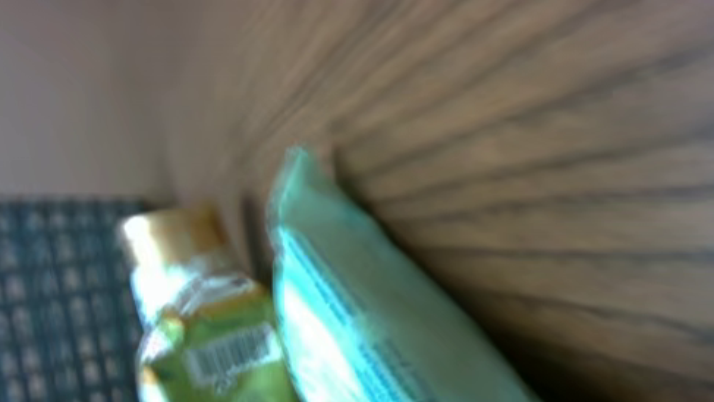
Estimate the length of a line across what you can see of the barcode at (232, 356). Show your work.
Real size: about 1.8 cm
Edge pixels: (224, 336), (238, 372)
Size in pixels = sqrt((238 - 224)^2 + (372 - 336)^2) = 39 px
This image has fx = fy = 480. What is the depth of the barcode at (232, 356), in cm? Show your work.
Depth = focal length * real size / size in pixels = 480 * 1.8 / 39 = 22.2 cm
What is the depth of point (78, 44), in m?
0.841
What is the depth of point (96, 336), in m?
0.531
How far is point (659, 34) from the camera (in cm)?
6.5
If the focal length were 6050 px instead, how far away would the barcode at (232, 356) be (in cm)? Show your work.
Depth = focal length * real size / size in pixels = 6050 * 1.8 / 39 = 279.2 cm
